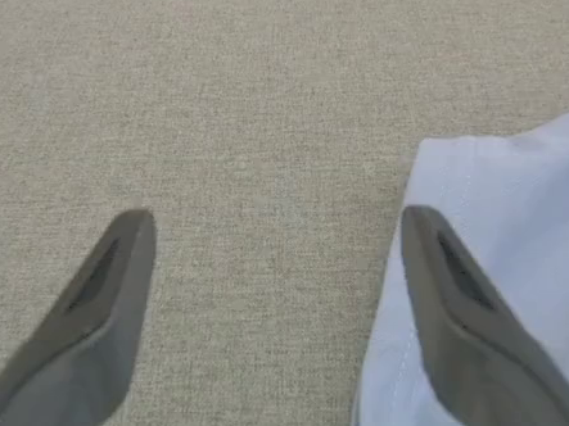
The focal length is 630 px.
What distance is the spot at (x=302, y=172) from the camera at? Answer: roughly 24.7 cm
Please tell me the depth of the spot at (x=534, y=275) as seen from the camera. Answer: roughly 21.0 cm
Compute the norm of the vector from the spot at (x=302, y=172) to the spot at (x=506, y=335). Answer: roughly 17.1 cm
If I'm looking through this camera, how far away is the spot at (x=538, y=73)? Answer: roughly 28.0 cm
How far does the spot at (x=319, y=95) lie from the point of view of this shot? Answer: roughly 27.6 cm
